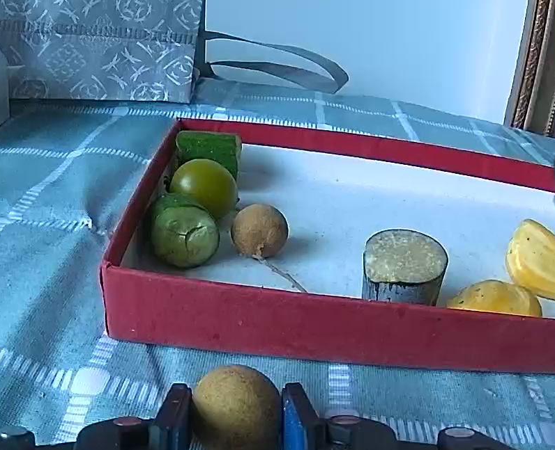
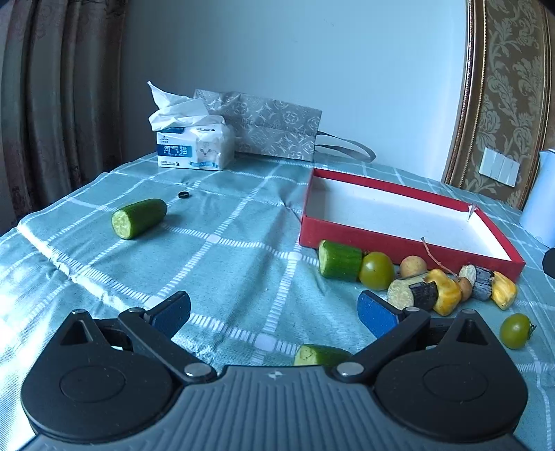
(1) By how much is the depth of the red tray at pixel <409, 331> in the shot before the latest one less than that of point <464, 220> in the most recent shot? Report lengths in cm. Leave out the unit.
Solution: 20.4
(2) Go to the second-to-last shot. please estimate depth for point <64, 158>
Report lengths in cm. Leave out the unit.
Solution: 34.9
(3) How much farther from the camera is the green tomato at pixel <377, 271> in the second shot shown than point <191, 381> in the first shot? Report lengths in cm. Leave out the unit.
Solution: 2.9
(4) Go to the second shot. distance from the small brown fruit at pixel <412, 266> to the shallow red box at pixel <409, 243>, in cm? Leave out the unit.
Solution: 3.2
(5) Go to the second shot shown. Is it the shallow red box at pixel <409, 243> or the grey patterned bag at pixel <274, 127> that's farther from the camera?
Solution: grey patterned bag
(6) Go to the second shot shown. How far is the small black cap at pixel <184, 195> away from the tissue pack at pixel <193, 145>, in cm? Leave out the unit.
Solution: 13.1
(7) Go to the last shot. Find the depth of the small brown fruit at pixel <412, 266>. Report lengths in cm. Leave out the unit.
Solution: 21.8
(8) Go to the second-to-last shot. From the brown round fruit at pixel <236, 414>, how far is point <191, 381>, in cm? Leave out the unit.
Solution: 6.1
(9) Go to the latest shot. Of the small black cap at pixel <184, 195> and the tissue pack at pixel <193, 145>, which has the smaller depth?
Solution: small black cap
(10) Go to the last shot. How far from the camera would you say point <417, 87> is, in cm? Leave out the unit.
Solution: 63.9
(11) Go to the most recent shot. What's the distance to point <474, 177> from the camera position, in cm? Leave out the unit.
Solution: 64.1
